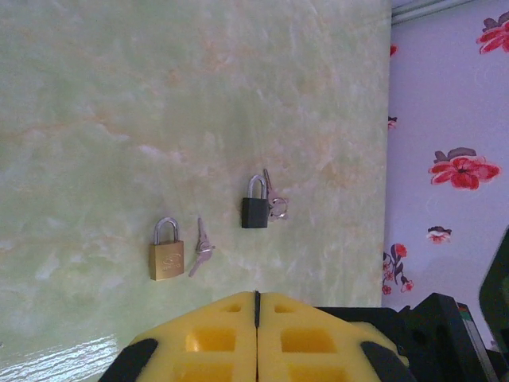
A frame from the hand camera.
- Which side of the image would the black padlock seen at (255,208) move toward on its way to the brass padlock seen at (165,256), the left or the right?
- left
- Given a maximum jaw aperture of 4 cm, is the brass padlock seen at (165,256) narrow enough to be grasped between the jaws?
- yes
- As the camera sees it, how much left or right, up or down, and forward or back does the black padlock seen at (255,208) need to travel to get to the key seen at (200,251)?
- left 4.4 cm, down 3.1 cm, back 4.3 cm
